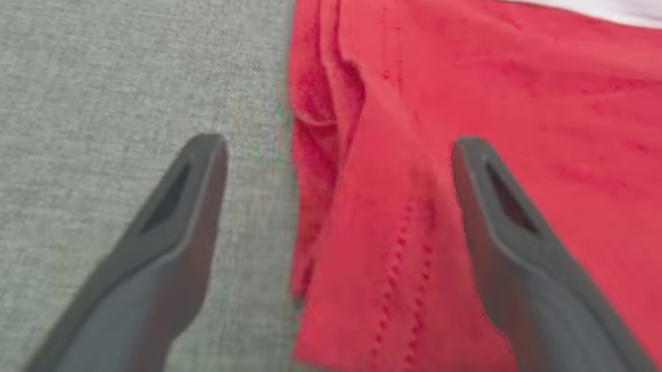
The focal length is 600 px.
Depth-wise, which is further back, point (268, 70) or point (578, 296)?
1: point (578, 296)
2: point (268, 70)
2
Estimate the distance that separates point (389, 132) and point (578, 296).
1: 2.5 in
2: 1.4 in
1
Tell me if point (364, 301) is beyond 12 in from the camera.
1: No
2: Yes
1
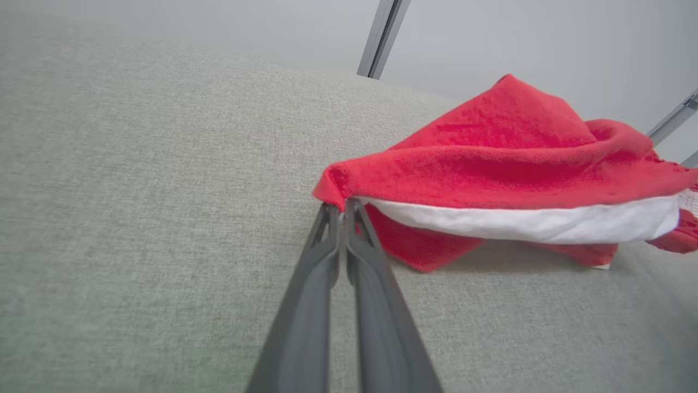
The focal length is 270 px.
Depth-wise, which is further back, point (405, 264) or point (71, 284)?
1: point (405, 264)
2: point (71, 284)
1
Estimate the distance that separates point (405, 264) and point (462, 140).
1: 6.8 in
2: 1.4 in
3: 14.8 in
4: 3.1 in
4
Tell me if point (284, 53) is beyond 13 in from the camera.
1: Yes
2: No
1
